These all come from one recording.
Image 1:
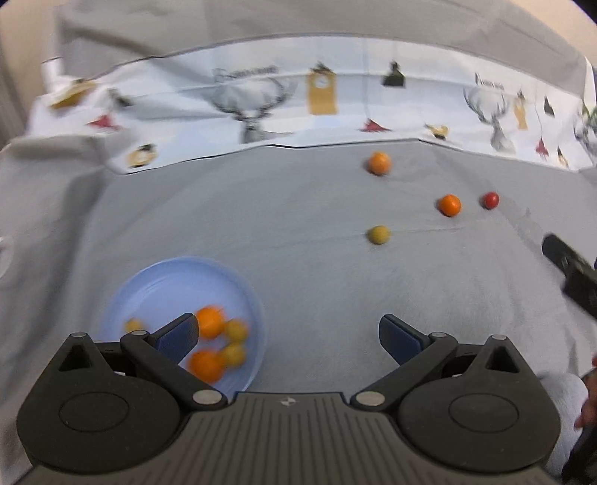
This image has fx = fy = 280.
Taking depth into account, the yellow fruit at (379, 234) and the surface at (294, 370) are 21.2 cm apart.
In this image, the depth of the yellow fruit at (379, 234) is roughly 36.9 cm.
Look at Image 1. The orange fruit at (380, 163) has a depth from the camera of 43.6 cm.
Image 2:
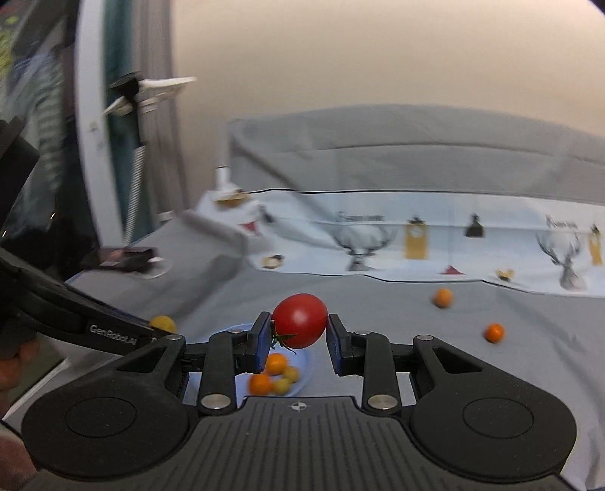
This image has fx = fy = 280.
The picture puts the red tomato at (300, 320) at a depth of 13.3 cm.
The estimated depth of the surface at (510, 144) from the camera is 56.8 cm.
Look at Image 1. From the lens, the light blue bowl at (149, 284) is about 31.7 cm away.
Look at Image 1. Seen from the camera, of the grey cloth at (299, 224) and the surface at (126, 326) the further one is the grey cloth at (299, 224).
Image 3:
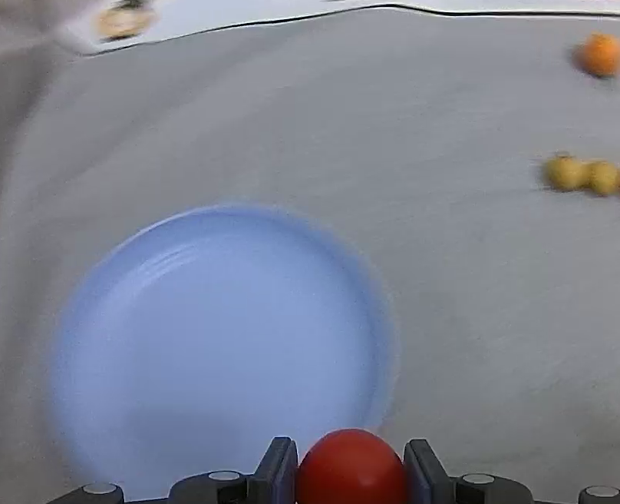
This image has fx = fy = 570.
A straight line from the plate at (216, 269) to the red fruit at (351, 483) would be 25.0 cm long.
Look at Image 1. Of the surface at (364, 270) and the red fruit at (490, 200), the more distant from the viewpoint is the red fruit at (490, 200).
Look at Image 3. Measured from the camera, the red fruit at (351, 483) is 12.2 cm away.
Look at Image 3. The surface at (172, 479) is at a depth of 29.1 cm.
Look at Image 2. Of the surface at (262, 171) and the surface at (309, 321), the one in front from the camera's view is the surface at (309, 321).
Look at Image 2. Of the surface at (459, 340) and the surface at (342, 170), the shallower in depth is the surface at (459, 340).
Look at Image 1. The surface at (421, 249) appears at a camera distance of 37.0 cm.
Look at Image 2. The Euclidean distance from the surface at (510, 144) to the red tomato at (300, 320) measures 78.5 cm.
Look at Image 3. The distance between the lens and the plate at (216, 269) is 35.9 cm.
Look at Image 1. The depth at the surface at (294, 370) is 27.7 cm.
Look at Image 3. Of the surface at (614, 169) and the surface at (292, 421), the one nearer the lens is the surface at (292, 421).
